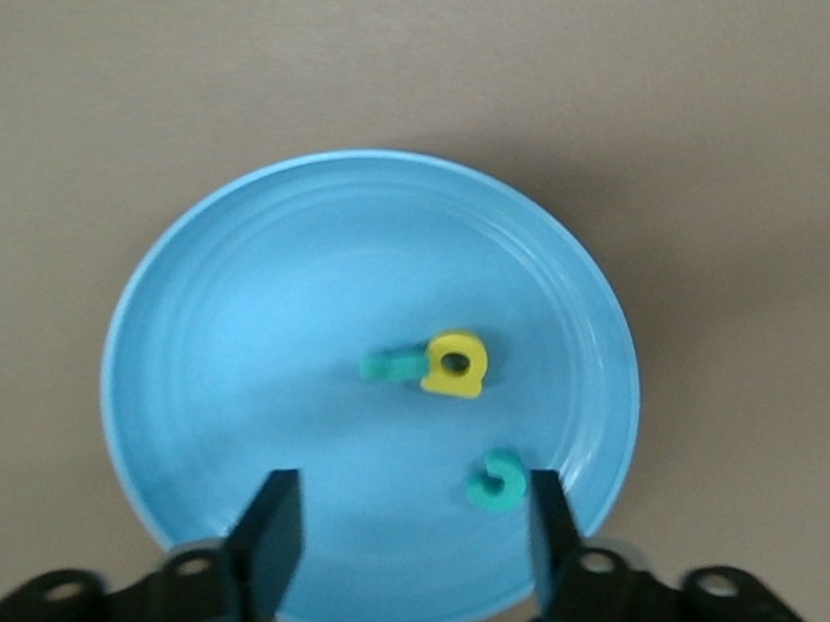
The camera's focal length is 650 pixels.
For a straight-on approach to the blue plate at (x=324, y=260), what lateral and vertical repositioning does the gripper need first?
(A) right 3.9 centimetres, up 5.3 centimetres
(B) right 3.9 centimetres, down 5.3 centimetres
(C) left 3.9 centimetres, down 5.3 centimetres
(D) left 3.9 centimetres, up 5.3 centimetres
(D) left 3.9 centimetres, up 5.3 centimetres
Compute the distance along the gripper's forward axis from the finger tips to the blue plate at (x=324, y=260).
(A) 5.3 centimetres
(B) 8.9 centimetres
(B) 8.9 centimetres
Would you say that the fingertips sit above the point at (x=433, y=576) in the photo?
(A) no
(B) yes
(B) yes
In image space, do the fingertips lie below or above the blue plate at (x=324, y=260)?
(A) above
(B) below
(B) below
